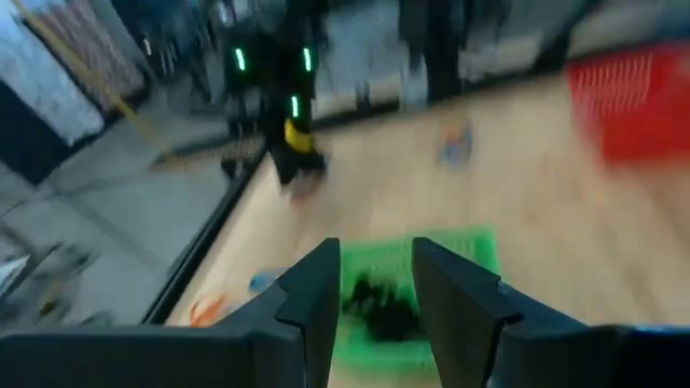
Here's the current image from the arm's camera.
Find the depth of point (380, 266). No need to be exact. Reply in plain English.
0.3 m, roughly.

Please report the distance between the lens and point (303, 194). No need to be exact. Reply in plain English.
Roughly 0.5 m.

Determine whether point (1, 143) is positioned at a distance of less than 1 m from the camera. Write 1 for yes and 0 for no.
0

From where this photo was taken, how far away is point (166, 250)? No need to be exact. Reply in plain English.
Around 2.2 m.

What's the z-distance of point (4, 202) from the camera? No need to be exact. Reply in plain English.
I'd estimate 3.4 m.

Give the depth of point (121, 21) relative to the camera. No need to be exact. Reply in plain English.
Around 3.6 m.

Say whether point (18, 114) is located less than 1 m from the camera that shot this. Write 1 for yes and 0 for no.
0

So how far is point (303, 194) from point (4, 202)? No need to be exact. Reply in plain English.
roughly 4.4 m

